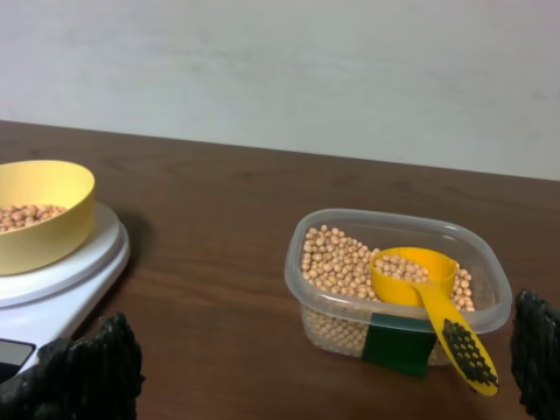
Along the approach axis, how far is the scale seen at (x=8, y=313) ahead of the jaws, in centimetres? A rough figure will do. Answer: 14 cm or so.
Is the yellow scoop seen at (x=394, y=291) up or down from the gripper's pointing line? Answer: It's down in the gripper's frame.
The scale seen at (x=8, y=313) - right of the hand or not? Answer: No.
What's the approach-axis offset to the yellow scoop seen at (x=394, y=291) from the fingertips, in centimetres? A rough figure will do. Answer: 15 cm forward.
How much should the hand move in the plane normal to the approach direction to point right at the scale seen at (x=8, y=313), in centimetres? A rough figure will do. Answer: Go 22 cm left and 11 cm down.
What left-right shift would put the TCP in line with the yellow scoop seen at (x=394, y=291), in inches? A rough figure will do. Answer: That's 2 in right.
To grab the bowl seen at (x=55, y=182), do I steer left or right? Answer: Left!
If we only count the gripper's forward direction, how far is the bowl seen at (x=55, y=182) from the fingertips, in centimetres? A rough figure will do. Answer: 25 cm more.
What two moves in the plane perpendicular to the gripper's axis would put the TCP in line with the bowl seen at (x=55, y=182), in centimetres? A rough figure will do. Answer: The gripper should go 24 cm left and 5 cm down.
